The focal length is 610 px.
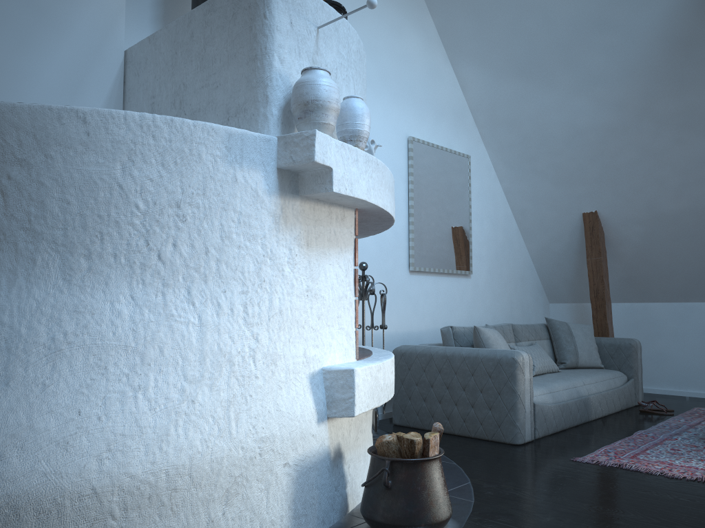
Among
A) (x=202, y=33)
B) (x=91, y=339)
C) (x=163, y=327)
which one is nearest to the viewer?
(x=91, y=339)

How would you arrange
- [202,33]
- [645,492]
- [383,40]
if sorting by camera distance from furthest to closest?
[383,40], [645,492], [202,33]

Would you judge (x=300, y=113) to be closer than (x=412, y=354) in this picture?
Yes

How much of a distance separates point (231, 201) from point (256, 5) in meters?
0.88

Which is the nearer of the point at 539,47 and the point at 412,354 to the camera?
the point at 412,354

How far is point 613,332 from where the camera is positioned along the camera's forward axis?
626 cm

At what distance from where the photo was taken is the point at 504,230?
258 inches

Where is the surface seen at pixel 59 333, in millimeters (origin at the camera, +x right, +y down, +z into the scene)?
(-921, 220, 1920)

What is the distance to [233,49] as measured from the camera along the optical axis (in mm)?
2629

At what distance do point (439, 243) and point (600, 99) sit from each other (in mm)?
1894

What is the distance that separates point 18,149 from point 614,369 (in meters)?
5.27

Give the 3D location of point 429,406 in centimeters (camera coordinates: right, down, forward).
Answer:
(56, 104, 445)

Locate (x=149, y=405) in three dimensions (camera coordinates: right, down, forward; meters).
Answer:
(-0.65, 0.45, 1.95)

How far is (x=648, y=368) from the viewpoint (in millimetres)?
6445

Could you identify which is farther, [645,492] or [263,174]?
[645,492]

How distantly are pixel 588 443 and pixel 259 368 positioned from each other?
272 cm

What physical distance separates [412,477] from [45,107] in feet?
6.24

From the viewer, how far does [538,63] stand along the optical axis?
18.0ft

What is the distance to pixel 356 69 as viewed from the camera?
10.1ft

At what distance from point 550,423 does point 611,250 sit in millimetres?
2705

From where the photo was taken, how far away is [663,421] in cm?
484

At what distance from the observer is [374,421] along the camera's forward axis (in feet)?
11.2

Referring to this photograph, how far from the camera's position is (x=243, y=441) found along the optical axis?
7.04 feet
